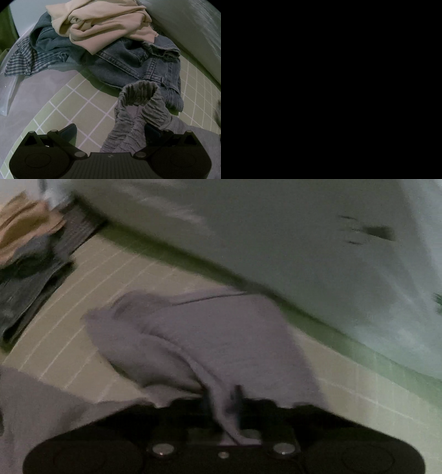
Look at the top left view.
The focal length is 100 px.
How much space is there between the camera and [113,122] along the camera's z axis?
157mm

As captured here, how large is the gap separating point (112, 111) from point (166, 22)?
13.80 inches

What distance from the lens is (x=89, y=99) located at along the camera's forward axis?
17.4 centimetres

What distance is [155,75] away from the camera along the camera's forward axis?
6.43 inches

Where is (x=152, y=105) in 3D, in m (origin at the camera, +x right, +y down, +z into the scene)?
(0.060, 0.007, 0.140)

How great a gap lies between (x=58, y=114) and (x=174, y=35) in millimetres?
416

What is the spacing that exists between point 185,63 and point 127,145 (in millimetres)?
312

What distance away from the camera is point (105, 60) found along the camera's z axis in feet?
0.496

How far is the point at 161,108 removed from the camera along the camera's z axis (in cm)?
13.7

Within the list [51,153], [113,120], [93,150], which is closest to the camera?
[51,153]

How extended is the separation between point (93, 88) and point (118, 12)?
0.547 ft

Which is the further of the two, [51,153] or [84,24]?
[84,24]

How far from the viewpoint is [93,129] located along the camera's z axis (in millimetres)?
151

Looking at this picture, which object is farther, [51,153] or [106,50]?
[106,50]

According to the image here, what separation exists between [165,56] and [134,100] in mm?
128

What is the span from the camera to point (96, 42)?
13.9 centimetres

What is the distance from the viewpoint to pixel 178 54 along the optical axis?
18.1cm

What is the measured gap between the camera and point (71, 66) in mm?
210

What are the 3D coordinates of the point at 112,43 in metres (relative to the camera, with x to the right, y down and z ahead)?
(0.004, -0.091, 0.146)

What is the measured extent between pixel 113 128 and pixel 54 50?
0.640ft

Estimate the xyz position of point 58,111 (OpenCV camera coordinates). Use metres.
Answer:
(-0.088, 0.019, 0.161)

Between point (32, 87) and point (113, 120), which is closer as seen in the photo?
point (113, 120)

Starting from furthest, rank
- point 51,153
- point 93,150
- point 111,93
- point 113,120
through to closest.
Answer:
point 111,93
point 113,120
point 93,150
point 51,153
